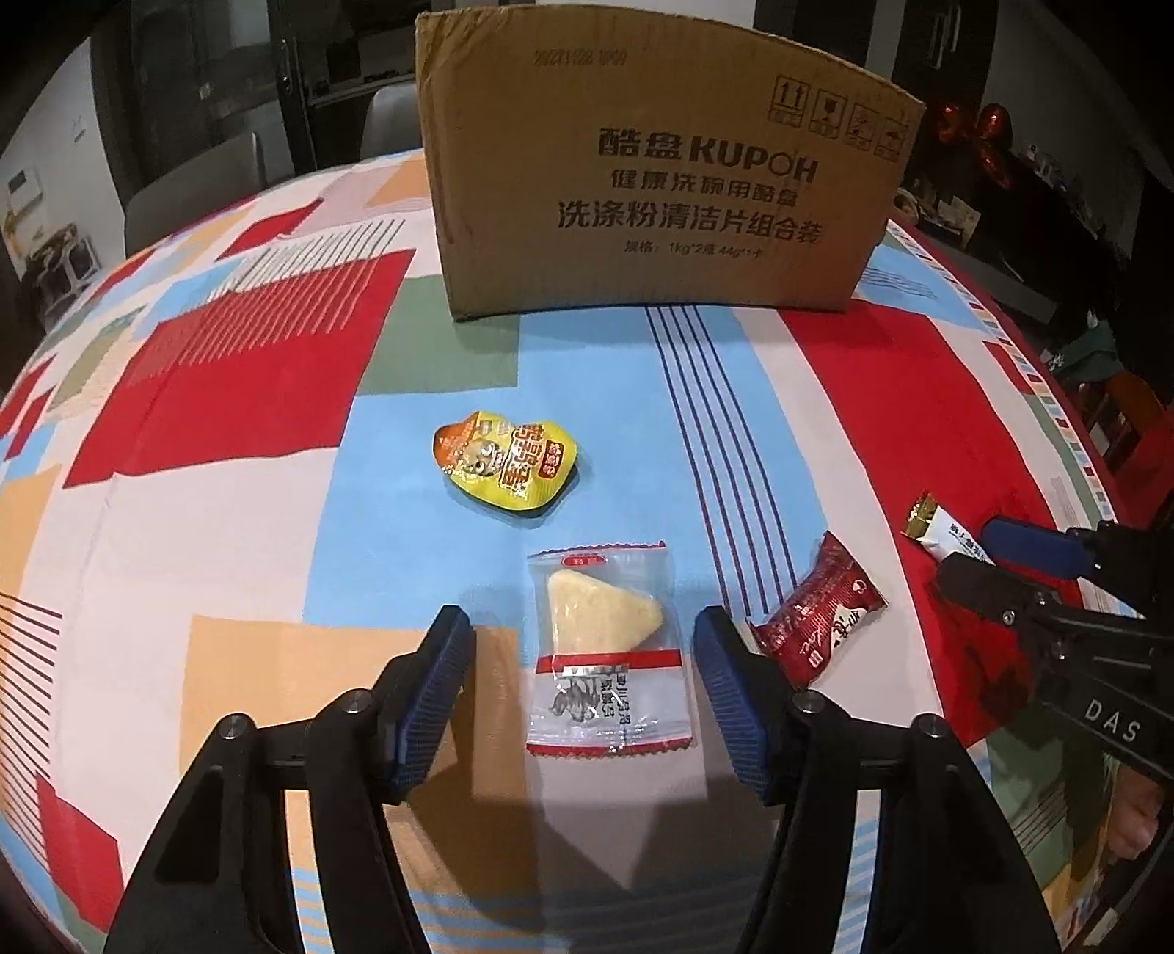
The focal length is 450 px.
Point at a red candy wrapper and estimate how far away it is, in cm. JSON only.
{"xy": [837, 594], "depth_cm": 11.5}
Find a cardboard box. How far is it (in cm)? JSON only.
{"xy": [609, 153], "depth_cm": 14.0}
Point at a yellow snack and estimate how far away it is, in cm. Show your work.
Pixel: (515, 468)
Edge pixels: (434, 450), (569, 472)
Span in the image = sqrt((569 - 434)^2 + (472 - 450)^2) = 137 px
Real span ≈ 4.5 cm
Distance = focal length * real span / span in the image = 450 * 4.5 / 137 = 14.8 cm
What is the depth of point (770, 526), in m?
0.15
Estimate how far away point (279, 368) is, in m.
0.19
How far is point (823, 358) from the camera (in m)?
0.20
